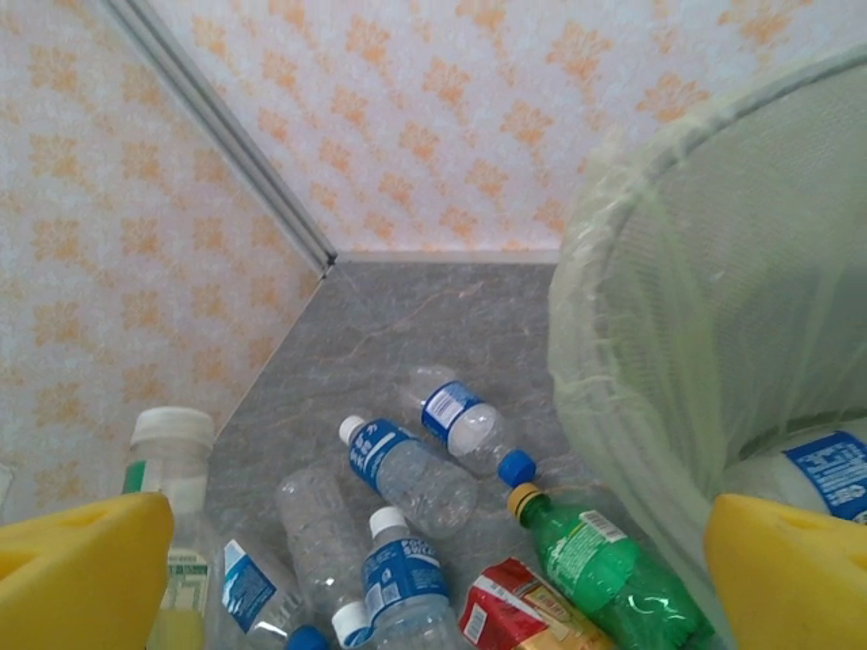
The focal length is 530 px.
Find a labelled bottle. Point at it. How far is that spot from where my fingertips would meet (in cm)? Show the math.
Where the fingertips would meet: pixel (441, 519), depth ≈ 9.3 cm
Labelled bottle: pixel (431, 490), depth ≈ 43.5 cm
Ahead = object depth − fingertip depth = 43.5 − 9.3 = 34.2 cm
Right of the fingertips ≈ -0.7 cm
Down from the fingertips ≈ 10.5 cm
Straight-line distance = √(ahead² + right² + down²) = √(34.2² + (-0.7)² + 10.5²) = 35.8 cm
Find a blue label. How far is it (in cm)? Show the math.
Position in the image: (401, 569)
Opposite edges: (365, 588), (437, 562)
Apparent span = √((437 − 365)² + (588 − 562)²) = 77 px
Actual span ≈ 5.9 cm
Depth = focal length × actual span ÷ apparent span = 530 × 5.9 ÷ 77 = 40.6 cm
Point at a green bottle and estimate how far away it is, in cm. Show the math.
Position in the image: (600, 569)
Opposite edges: (575, 603), (634, 541)
Apparent span = √((634 − 575)² + (603 − 541)²) = 86 px
Actual span ≈ 5.7 cm
Depth = focal length × actual span ÷ apparent span = 530 × 5.7 ÷ 86 = 35.1 cm
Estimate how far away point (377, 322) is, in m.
0.70
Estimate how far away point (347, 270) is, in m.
0.82
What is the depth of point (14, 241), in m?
0.56
